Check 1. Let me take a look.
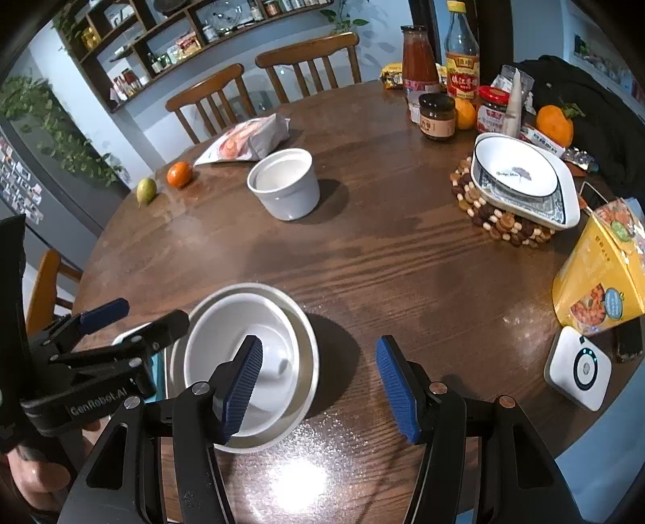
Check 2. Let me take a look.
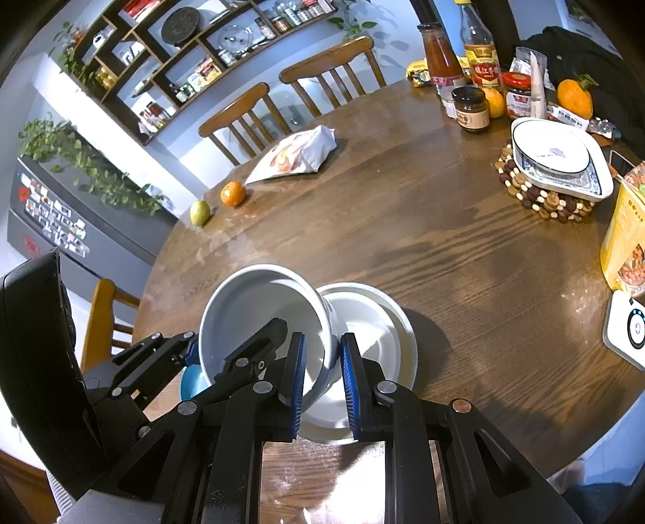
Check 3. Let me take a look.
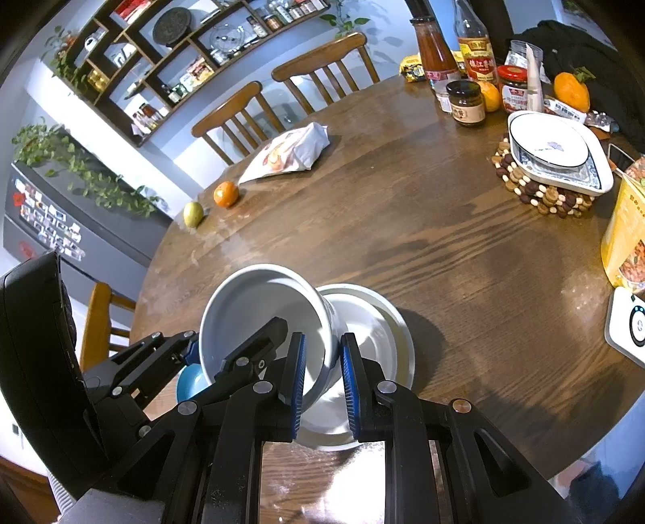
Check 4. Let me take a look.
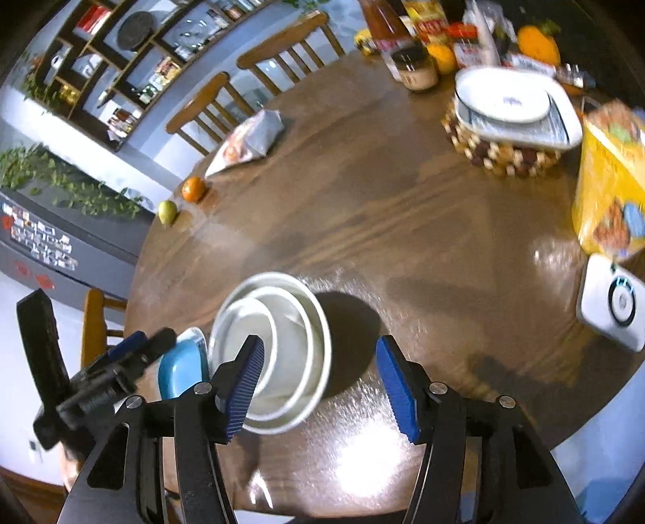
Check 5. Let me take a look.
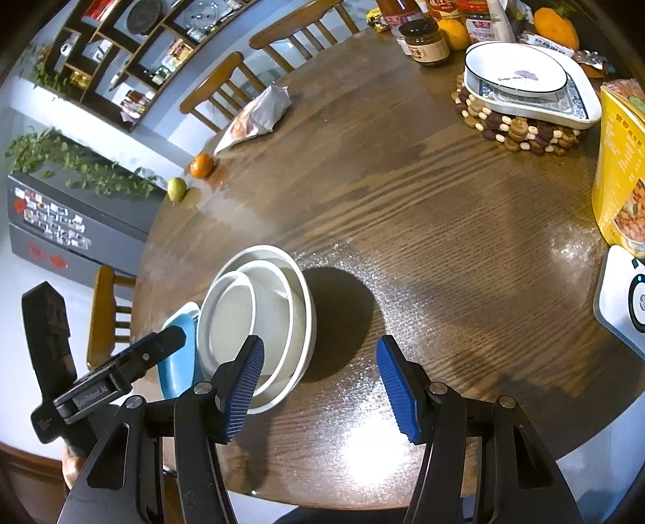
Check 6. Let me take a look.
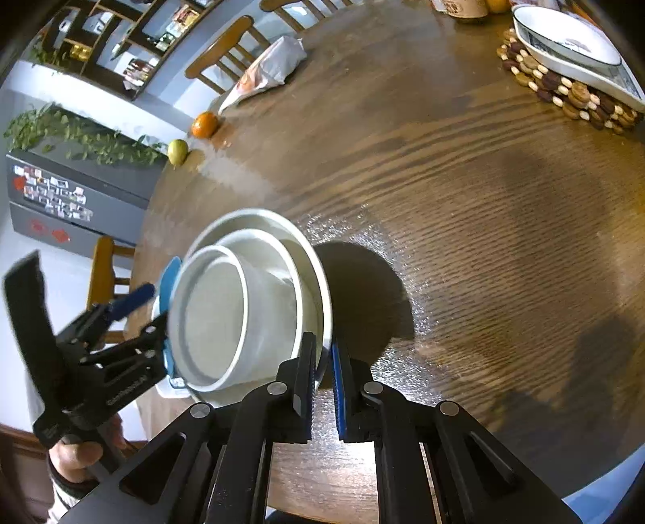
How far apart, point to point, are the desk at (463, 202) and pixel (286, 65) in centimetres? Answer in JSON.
{"estimate_cm": 35.9}
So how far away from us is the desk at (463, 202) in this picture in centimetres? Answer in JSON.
{"estimate_cm": 13.5}
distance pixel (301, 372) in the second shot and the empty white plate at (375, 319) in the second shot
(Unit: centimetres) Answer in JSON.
{"estimate_cm": 11.0}
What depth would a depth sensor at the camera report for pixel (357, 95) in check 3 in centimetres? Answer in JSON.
{"estimate_cm": 54.1}
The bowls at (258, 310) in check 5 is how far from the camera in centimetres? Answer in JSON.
{"estimate_cm": 17.6}
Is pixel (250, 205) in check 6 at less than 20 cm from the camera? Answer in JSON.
{"estimate": false}
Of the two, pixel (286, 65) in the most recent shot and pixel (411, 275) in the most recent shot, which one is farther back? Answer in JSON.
{"estimate": "pixel (286, 65) in the most recent shot"}
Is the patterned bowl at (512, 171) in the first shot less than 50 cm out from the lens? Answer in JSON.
{"estimate": true}
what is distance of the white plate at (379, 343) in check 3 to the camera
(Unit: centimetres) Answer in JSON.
{"estimate_cm": 18.2}
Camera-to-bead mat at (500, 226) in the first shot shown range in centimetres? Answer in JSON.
{"estimate_cm": 21.1}
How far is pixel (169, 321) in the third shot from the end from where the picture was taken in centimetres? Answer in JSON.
{"estimate_cm": 41.5}
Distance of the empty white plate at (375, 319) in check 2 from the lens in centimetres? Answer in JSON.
{"estimate_cm": 19.0}
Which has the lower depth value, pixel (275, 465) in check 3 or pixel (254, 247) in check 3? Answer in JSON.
{"estimate": "pixel (275, 465) in check 3"}
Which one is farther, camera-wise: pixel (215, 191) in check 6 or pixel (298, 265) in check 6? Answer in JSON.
{"estimate": "pixel (215, 191) in check 6"}
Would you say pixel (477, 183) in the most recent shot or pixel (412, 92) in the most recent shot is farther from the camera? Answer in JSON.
{"estimate": "pixel (412, 92) in the most recent shot"}
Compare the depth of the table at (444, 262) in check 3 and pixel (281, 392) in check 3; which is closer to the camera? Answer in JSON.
{"estimate": "pixel (281, 392) in check 3"}
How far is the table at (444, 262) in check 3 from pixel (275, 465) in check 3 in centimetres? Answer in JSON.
{"estimate_cm": 29.2}
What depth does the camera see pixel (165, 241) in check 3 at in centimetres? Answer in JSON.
{"estimate_cm": 69.4}
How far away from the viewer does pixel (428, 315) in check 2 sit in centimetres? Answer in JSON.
{"estimate_cm": 23.1}
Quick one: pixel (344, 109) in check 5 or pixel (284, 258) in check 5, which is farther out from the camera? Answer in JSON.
{"estimate": "pixel (344, 109) in check 5"}
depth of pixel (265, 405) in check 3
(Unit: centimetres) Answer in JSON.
{"estimate_cm": 7.1}
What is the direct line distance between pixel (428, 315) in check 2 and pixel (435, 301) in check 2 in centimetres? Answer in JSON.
{"estimate_cm": 1.7}
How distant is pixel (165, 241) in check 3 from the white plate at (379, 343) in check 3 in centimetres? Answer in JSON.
{"estimate_cm": 77.1}
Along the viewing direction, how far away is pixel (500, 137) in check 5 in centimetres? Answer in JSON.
{"estimate_cm": 16.1}
